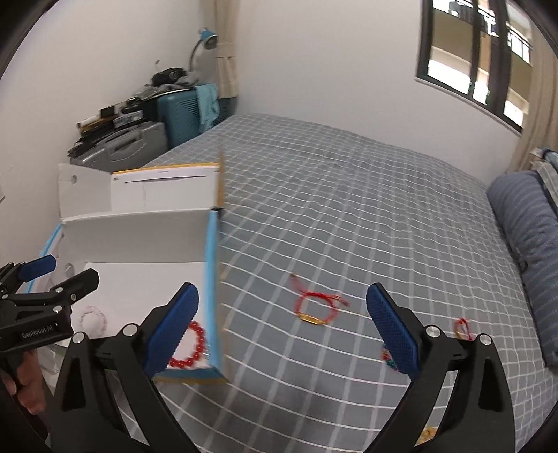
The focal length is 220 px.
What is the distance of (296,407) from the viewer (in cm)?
20.5

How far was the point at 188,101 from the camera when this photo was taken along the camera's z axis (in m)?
0.837

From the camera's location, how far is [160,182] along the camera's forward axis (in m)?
0.490

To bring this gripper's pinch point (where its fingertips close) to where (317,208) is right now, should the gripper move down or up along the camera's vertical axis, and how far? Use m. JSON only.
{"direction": "up", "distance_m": 0.084}

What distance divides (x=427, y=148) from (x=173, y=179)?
1125 mm

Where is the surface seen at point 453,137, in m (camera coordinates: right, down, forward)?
(0.857, -0.454, 0.769)

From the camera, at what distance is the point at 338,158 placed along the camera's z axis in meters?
0.824

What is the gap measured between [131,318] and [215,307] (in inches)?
7.58

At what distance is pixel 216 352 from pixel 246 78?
1.306 meters

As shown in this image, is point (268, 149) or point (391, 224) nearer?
point (391, 224)

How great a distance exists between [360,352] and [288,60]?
1236 mm

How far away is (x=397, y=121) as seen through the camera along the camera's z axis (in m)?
0.869

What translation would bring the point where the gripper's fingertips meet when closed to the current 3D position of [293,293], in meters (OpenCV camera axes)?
(0.013, 0.076, 0.220)

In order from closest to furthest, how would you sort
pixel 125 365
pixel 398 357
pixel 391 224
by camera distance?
pixel 125 365, pixel 398 357, pixel 391 224

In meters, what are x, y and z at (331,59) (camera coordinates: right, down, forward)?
(0.232, -0.833, 0.813)

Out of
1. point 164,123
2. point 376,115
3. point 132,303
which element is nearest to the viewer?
point 132,303

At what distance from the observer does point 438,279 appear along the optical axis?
396 millimetres

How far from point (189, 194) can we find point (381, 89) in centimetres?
97.2

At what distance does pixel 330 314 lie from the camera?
32.2 cm

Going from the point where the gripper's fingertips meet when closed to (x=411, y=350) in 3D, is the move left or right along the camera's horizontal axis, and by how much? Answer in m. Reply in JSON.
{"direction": "right", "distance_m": 0.046}

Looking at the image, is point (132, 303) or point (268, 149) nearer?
point (132, 303)

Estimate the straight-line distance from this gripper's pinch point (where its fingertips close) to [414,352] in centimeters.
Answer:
8.5

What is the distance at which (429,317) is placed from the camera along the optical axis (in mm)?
313

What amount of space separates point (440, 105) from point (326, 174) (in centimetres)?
74.0

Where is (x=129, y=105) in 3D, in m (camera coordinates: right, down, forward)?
(-0.726, -0.569, 0.688)

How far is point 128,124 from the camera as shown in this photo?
0.675m
